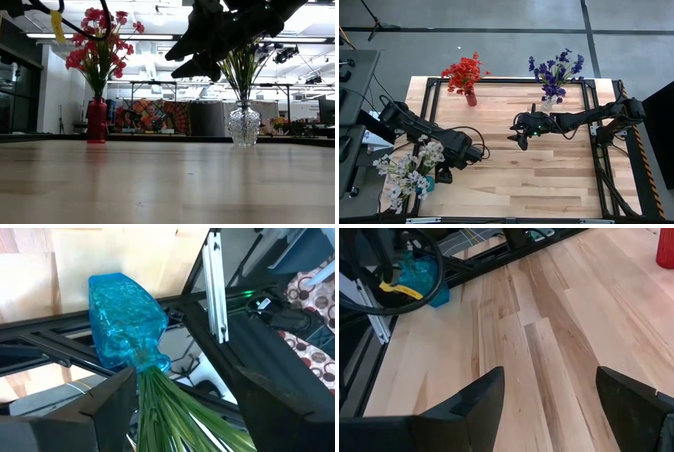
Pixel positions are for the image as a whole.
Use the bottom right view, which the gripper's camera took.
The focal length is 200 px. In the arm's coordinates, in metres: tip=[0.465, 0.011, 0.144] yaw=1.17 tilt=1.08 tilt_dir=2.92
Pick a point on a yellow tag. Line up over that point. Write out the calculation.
Yellow tag: at (398, 289)
Spot straight below the gripper: (589, 440)
Offset right in the image ≈ -0.329 m
Offset up in the image ≈ 0.289 m
Image right, in the arm's axes = (cos(yaw), sin(yaw)) = (cos(1.17), sin(1.17)) = (0.390, 0.921)
Image up, in the arm's axes = (-sin(yaw), cos(yaw)) = (-0.921, 0.390)
Move = offset right * image right + offset up * image up = -0.329 * (0.390, 0.921) + 0.289 * (-0.921, 0.390) = (-0.394, -0.190) m
Target = tip + move = (0.465, 0.011) + (-0.394, -0.190) = (0.071, -0.179) m
Length of the move = sqrt((-0.394)^2 + (-0.190)^2) = 0.437 m
Lined up to begin with (within 0.02 m)? 0.437 >= 0.02, so no
